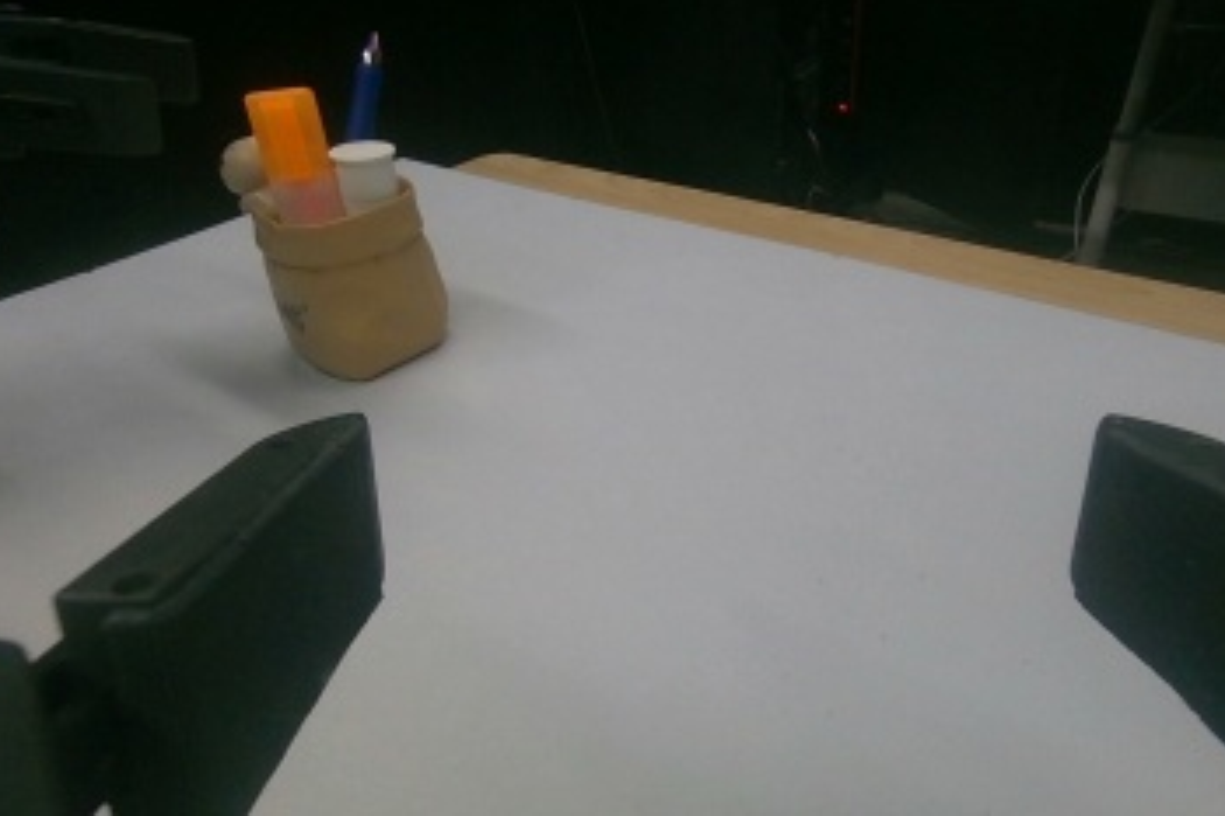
narrower than 4 cm, the orange highlighter at x=281, y=106? Answer in JSON. -> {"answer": true}
the orange highlighter at x=281, y=106 or the pen at x=369, y=64 nearer to camera
Answer in JSON. -> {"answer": "orange highlighter"}
Estimate the actual length of the orange highlighter at x=281, y=106. Report lengths in cm. Answer in JSON. -> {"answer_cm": 5.3}
